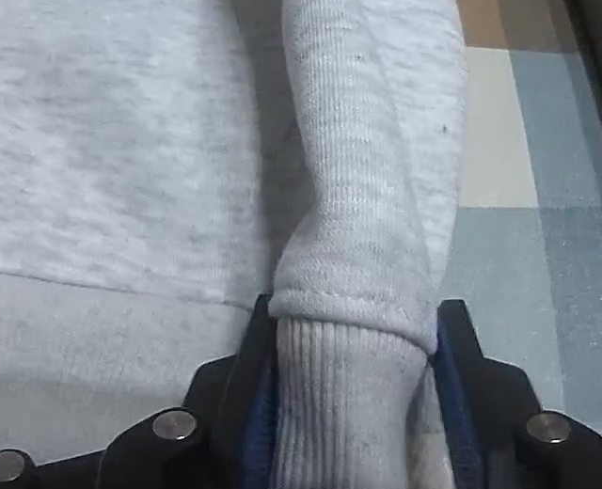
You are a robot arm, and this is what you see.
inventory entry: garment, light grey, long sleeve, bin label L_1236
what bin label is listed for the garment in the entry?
the bin label listed is L_1236.

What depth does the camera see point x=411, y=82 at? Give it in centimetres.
Approximately 15.1 centimetres.

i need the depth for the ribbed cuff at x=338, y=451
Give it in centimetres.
Looks like 9.7 centimetres.

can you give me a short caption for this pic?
a two-jawed gripper closing in on the sleeve end of a light grey sweatshirt.

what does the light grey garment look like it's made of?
soft knit fabric, maybe cotton blend

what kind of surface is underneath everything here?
it's a surface with a checked pattern in muted blue, cream and brown.

